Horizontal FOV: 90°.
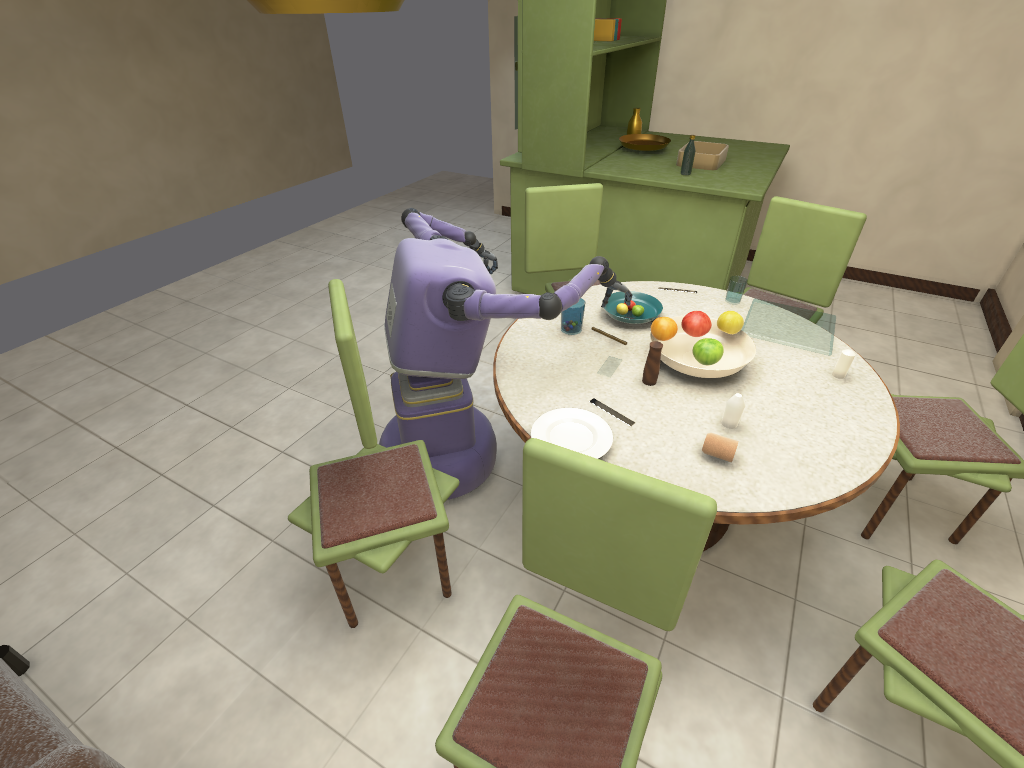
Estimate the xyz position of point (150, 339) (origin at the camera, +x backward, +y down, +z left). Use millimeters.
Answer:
(-3545, -309, 2507)

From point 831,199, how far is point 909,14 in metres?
1.17

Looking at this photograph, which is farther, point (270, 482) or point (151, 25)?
point (151, 25)

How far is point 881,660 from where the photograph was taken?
4.503ft

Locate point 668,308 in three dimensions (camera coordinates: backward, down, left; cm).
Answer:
(-230.5, -34.0, -70.6)

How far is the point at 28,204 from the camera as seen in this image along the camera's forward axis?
4.26 metres

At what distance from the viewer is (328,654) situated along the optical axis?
1832mm

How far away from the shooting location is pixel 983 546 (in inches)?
85.15

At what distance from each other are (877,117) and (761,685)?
3828 millimetres

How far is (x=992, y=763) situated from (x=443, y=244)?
8.187ft

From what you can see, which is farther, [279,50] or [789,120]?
[279,50]

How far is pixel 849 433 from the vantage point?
1641 mm

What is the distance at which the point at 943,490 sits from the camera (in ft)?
7.90

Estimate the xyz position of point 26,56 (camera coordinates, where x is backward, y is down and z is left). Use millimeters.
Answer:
(-4000, -2563, 3799)

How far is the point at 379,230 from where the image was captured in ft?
16.94

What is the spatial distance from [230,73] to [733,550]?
6.41 metres

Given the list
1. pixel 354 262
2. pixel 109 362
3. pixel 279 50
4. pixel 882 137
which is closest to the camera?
pixel 109 362

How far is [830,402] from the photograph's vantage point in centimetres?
176.6

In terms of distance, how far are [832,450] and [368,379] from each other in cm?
245.6

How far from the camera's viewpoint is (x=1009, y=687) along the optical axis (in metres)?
1.27

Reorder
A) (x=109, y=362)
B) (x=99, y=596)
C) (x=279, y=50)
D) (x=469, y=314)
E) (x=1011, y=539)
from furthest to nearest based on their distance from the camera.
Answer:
1. (x=279, y=50)
2. (x=109, y=362)
3. (x=1011, y=539)
4. (x=99, y=596)
5. (x=469, y=314)

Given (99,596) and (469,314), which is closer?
(469,314)

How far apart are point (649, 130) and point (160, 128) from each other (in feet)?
15.16
